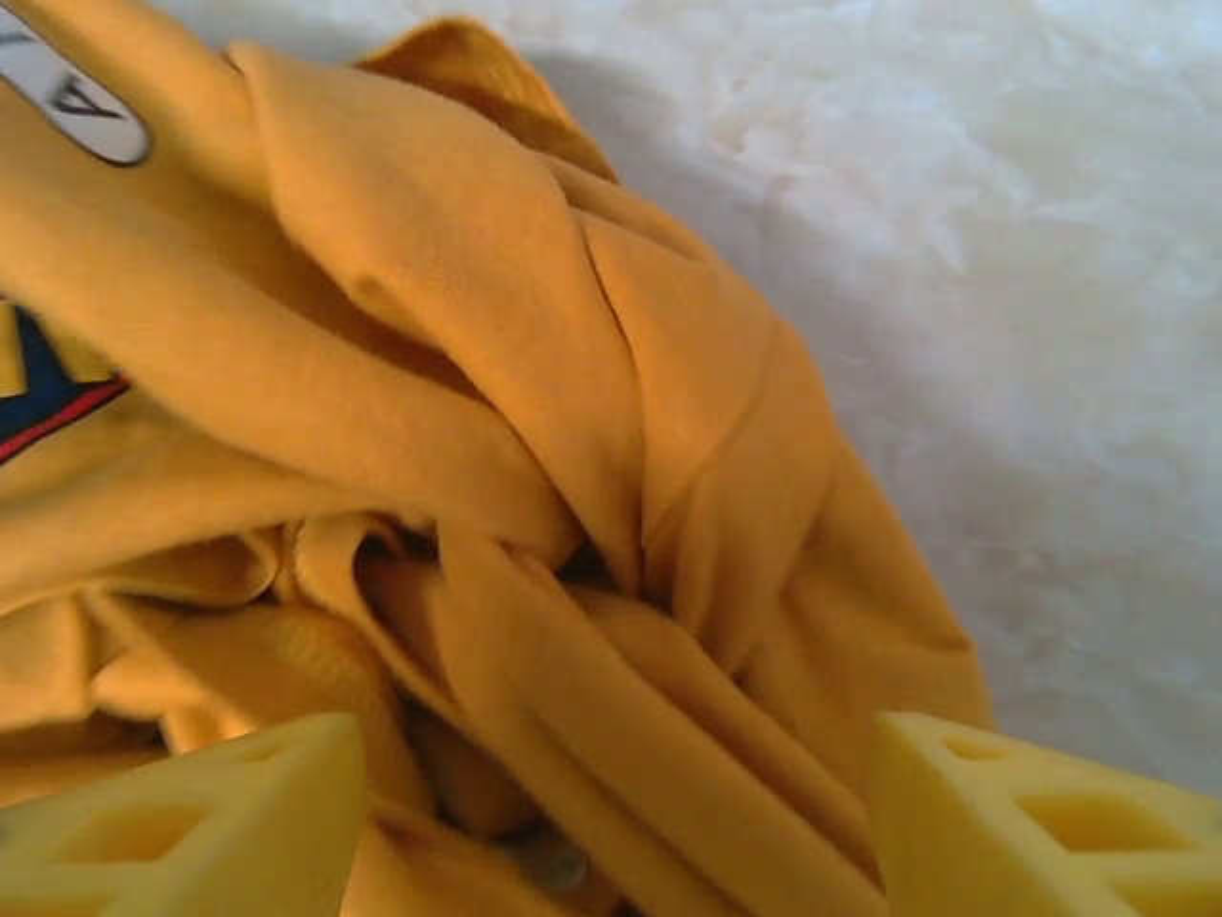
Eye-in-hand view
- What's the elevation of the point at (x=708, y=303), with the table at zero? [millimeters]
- Approx. 71mm
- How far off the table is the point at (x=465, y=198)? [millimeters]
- Approx. 86mm
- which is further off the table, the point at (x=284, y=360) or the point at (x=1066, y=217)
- The point at (x=284, y=360)
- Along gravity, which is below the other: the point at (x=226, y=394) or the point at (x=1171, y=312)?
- The point at (x=1171, y=312)
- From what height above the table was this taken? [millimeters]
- Approx. 193mm
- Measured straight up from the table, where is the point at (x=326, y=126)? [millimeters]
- Approx. 91mm
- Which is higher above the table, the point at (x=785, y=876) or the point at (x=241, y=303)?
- The point at (x=241, y=303)
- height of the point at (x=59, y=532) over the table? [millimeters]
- Approx. 86mm
